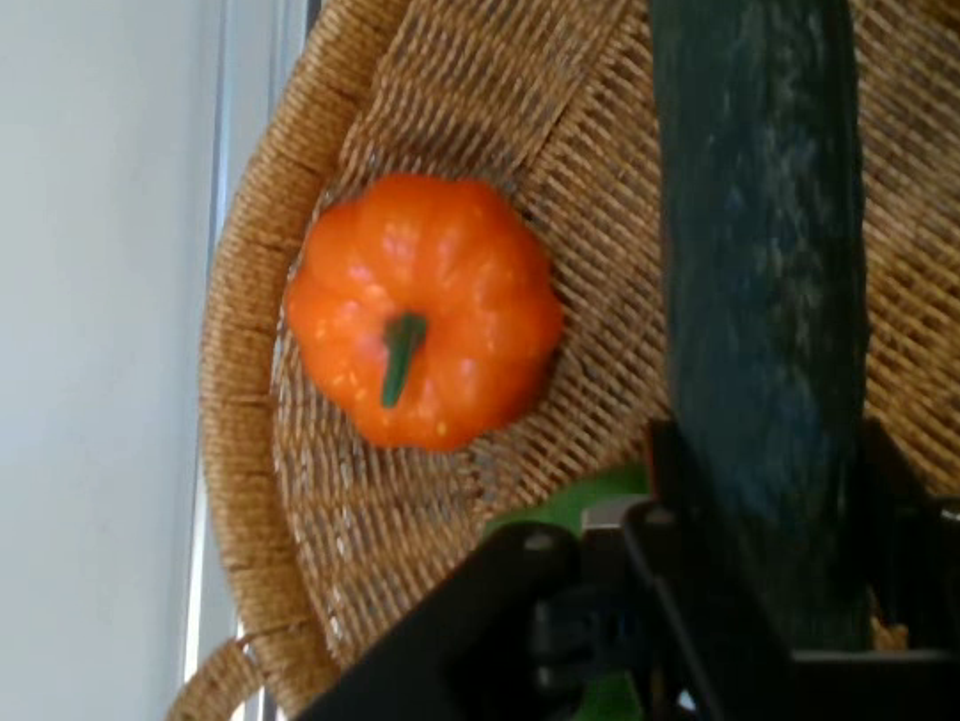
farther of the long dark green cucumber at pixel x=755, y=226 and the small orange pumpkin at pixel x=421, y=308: small orange pumpkin
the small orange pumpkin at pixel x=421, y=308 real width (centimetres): 7.6
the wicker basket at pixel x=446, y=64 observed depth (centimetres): 31.3
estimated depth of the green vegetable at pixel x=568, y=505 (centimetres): 25.8
